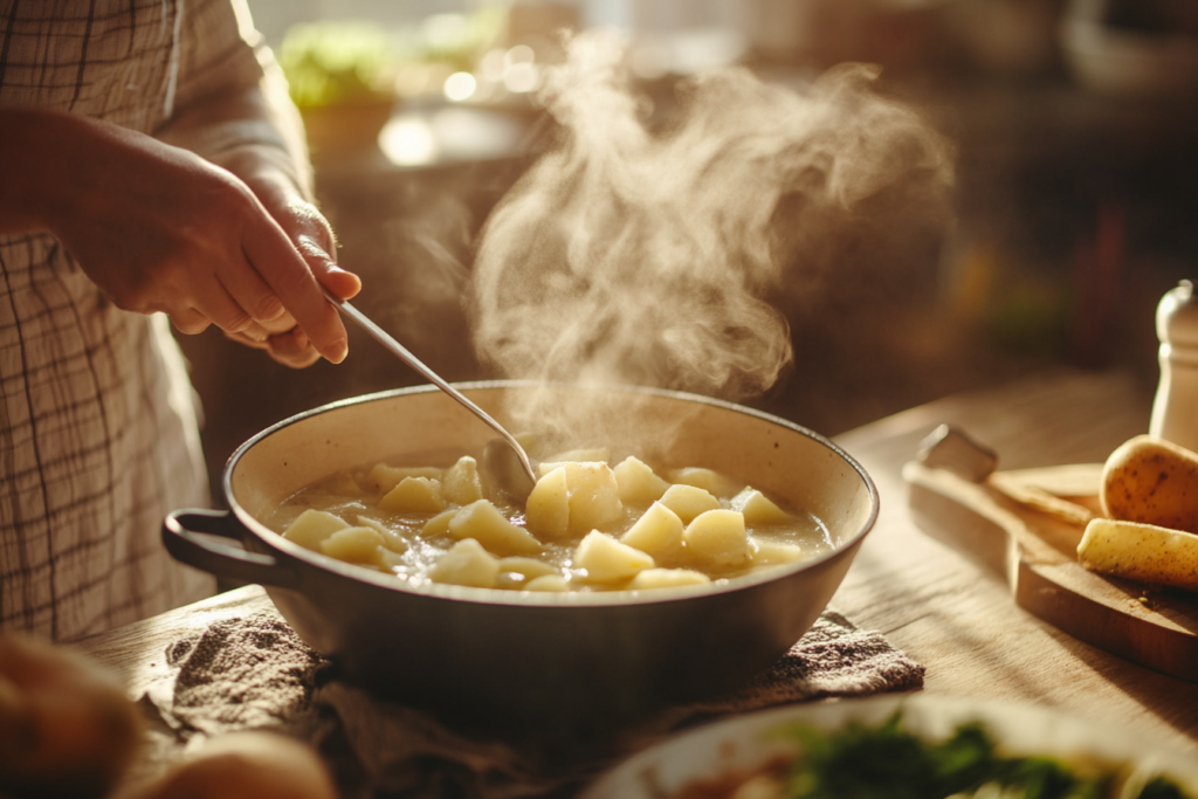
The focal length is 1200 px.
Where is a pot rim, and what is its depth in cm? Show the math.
Pixel: (542, 596)
Endpoints: (226, 500), (872, 523)
Apparent size = sqrt((872 - 226)**2 + (523 - 500)**2) = 646 px
True size ~ 27.1 cm
Distance from the camera = focal length * true size / apparent size = 1200 * 27.1 / 646 = 50.3 cm
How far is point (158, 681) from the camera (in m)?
0.589
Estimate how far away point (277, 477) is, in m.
0.683
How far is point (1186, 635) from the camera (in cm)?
62.6
